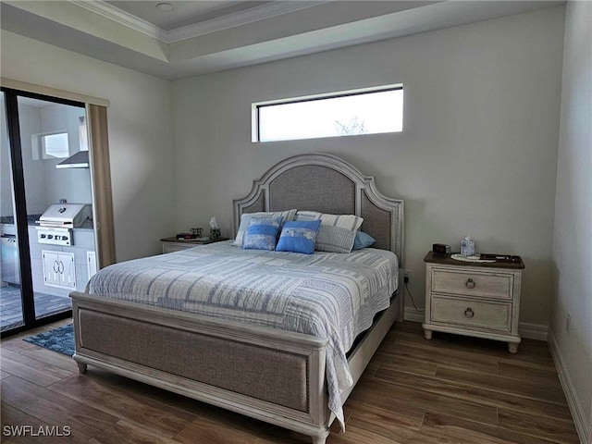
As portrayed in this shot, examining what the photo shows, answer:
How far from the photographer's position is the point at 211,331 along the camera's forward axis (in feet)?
6.68

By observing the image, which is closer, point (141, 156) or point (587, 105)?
point (587, 105)

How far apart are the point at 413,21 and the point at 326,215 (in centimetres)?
184

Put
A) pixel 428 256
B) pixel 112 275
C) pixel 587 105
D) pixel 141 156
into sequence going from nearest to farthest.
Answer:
pixel 587 105 < pixel 112 275 < pixel 428 256 < pixel 141 156

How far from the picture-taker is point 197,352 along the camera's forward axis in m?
2.11

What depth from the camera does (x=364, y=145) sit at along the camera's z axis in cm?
366

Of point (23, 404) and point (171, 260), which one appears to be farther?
point (171, 260)

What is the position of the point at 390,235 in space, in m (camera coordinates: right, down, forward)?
(0.92, 0.13, 3.52)

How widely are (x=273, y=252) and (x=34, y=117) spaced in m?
2.65

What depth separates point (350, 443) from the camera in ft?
6.16

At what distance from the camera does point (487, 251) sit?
10.6 ft

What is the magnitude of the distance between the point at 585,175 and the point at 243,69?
347 centimetres

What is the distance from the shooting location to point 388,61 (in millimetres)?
3490

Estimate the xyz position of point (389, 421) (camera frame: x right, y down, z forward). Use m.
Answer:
(0.53, 1.12, 2.04)

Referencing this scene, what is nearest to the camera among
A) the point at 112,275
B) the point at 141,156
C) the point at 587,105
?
the point at 587,105

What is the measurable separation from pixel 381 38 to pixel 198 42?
1.88m

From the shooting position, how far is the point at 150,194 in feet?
15.0

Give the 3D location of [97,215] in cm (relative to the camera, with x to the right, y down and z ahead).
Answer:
(-214, -6, 390)

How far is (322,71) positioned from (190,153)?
6.64 ft

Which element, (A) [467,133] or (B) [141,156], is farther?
(B) [141,156]

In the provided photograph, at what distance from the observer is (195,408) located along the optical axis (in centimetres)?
219

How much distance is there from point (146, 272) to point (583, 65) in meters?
3.11

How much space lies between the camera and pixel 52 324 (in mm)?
3590
